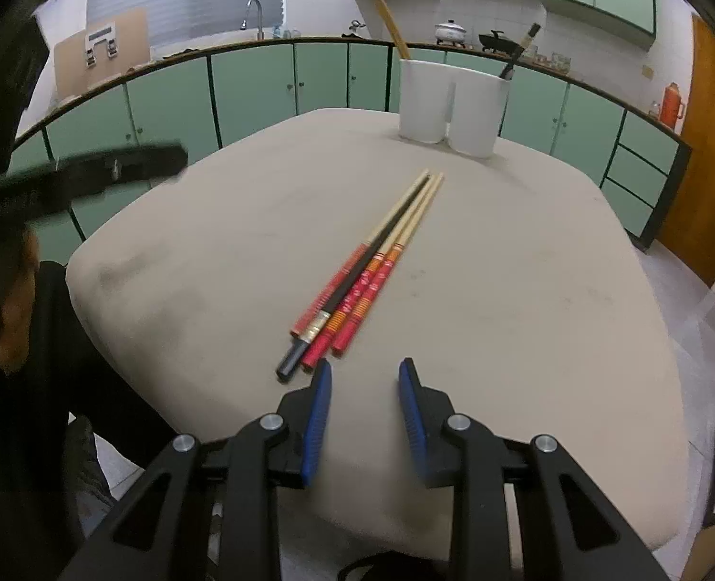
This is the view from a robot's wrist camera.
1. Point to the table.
(530, 318)
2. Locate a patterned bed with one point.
I can't tell, because I don't see any patterned bed.
